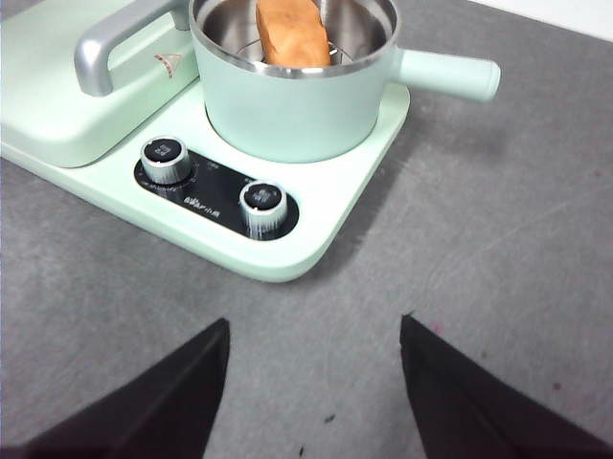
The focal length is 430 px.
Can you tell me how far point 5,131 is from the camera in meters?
0.324

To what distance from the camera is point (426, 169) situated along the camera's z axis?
43.3 cm

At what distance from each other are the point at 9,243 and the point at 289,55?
27.1 centimetres

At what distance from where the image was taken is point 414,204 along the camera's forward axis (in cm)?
40.5

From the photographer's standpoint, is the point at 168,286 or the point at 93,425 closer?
the point at 93,425

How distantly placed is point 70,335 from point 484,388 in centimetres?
31.2

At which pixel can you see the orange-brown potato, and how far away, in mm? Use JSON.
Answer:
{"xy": [292, 32], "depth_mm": 320}

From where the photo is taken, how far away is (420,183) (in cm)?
42.1

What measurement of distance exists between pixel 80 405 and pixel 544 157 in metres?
0.468

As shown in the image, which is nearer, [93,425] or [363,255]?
[93,425]

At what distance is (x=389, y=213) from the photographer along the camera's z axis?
39.6 centimetres

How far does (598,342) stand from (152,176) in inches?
14.17

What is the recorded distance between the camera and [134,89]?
343 millimetres

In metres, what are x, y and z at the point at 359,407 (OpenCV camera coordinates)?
(0.031, 0.123, 0.294)

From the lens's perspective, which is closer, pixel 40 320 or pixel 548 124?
pixel 40 320

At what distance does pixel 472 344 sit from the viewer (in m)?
0.326

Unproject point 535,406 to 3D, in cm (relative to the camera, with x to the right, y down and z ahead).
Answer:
(4.0, 3.2, 7.7)

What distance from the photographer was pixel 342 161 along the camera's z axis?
1.166 feet
